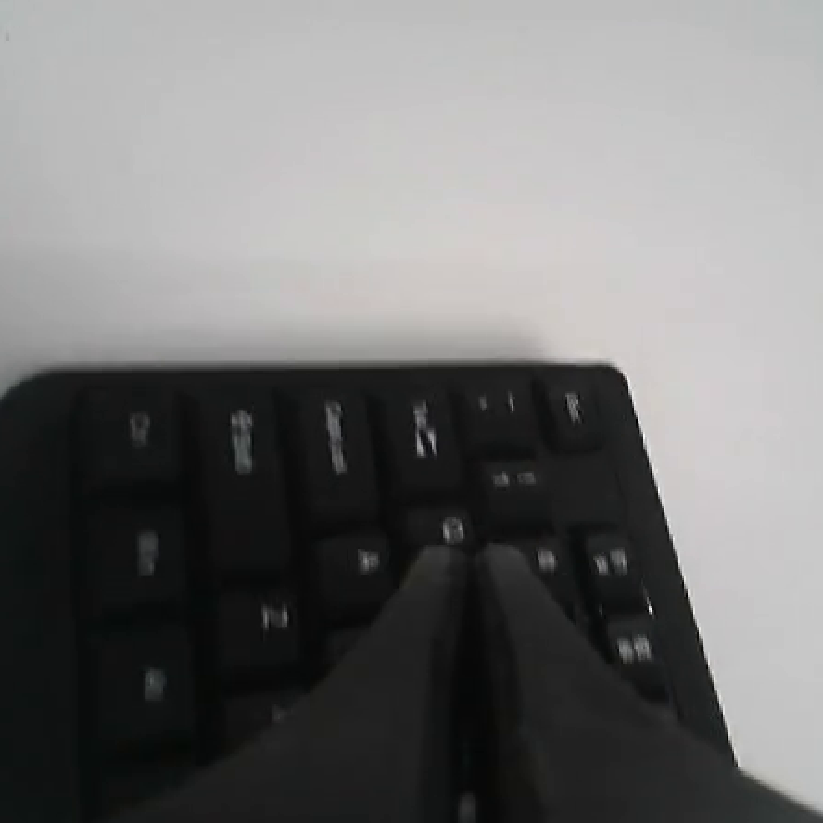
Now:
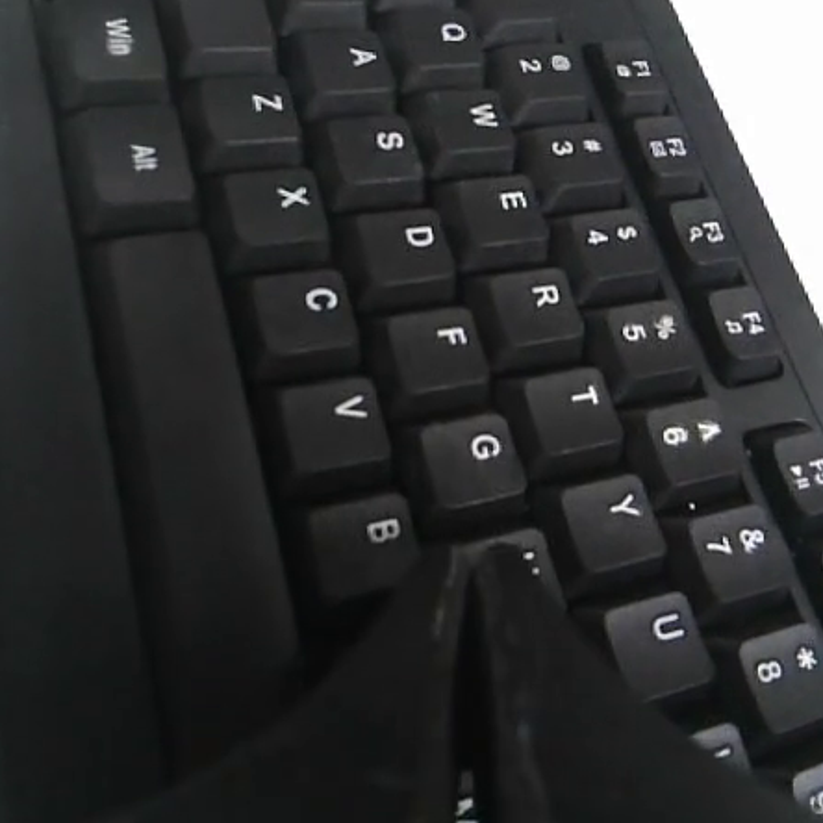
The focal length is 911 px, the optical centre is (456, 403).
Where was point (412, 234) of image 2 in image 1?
hidden
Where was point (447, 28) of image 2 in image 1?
[450, 530]
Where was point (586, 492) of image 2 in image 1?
out of view
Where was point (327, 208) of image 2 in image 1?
hidden
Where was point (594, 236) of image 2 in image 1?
hidden
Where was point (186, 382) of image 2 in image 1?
out of view
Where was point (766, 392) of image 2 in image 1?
out of view
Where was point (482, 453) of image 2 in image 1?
out of view
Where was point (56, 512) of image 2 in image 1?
out of view
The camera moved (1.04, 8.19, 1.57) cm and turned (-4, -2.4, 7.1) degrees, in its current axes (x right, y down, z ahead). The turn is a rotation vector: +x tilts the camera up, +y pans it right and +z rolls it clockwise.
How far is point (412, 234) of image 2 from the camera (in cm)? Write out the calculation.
In image 1: hidden, so can't triangulate
Depth by eye ≈ 15.1 cm
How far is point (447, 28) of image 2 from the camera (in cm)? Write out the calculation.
In image 1: (450, 530)
Lens distortion: small
Corrected for the turn = (450, 530) rotated by (4, 2.4, -7.1) degrees = (500, 463)
Parallax in y = 463 − 28 = 435 px
Pixels from centre = 463 − 403 = 60 px
Depth = (focal length × move down − pixels from centre × move ahead) ÷ parallax = (911 × 8.19 − 60 × 1.57) ÷ 435 = (7461.09 − 94.2) ÷ 435 = 7366.89 ÷ 435 = 16.9 cm
